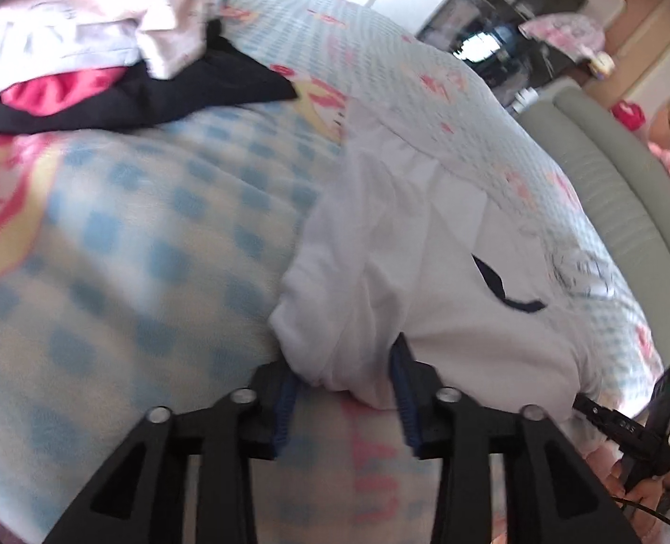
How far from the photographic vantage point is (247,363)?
4.15 inches

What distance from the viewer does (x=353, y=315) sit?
4.45 inches

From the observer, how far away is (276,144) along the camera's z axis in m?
0.18

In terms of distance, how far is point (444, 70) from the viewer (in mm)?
830

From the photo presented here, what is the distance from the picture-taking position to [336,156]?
0.719 ft

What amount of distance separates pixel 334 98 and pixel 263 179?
0.659ft

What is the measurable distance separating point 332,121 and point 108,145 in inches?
8.20

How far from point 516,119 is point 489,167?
42.86 inches

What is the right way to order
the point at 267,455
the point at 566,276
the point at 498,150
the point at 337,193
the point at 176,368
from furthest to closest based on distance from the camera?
the point at 498,150
the point at 566,276
the point at 337,193
the point at 176,368
the point at 267,455

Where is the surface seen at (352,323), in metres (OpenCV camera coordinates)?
(0.007, 0.020, 0.112)

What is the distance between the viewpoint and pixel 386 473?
4.18 inches

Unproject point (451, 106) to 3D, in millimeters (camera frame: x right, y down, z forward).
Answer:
(316, -449, 651)

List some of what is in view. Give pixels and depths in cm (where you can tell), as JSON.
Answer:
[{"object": "grey-green padded headboard", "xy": [632, 198]}, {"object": "blue-checked blanket", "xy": [136, 236], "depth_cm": 9.2}, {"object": "white garment", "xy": [443, 283]}]

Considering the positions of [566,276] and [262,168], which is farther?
[566,276]

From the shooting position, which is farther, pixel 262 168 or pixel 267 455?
pixel 262 168

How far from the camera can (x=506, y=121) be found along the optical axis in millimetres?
814

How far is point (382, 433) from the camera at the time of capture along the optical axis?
117 mm

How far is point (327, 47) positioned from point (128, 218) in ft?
1.66
